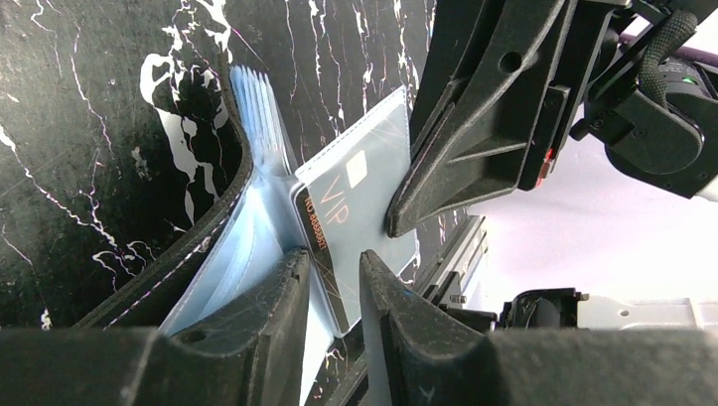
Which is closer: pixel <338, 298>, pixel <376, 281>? pixel <376, 281>
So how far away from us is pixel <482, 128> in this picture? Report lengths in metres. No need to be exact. 0.19
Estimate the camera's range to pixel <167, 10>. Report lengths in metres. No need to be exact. 0.17
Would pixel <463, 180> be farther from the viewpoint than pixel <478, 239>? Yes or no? No.
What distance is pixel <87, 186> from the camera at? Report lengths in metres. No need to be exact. 0.14
